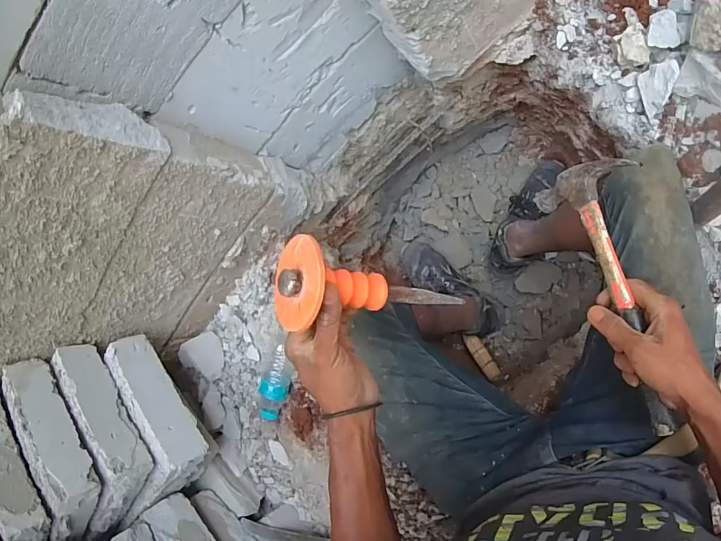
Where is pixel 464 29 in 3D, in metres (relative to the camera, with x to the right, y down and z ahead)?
(0.127, -0.340, 0.555)

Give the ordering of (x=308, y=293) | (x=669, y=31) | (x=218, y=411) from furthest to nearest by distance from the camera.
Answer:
(x=218, y=411)
(x=669, y=31)
(x=308, y=293)

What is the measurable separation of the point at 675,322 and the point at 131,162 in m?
0.543

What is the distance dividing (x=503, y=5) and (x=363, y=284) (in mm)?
462

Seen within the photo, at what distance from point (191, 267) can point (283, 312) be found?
0.332 m

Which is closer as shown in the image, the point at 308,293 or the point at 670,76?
the point at 308,293

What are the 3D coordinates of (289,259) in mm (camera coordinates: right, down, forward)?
(-60, -9, 374)

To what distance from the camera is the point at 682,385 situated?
28.8 cm

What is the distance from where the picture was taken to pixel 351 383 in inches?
14.66

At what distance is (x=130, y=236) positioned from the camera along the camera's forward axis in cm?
50.5

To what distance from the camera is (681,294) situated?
394mm

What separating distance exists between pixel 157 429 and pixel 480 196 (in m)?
0.779

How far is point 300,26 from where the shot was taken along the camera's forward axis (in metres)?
0.504

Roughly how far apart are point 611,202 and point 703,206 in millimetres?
118

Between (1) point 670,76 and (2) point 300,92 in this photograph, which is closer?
(1) point 670,76

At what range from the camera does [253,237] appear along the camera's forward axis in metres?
0.685

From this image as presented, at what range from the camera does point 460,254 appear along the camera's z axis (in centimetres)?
98.8

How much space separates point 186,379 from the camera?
82.6cm

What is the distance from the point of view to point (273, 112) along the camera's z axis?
60.9cm

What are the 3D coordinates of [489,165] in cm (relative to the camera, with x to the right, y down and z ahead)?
(28.2, -23.7, 96.3)

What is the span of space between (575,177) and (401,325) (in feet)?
0.969

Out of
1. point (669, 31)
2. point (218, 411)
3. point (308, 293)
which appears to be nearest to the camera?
point (308, 293)
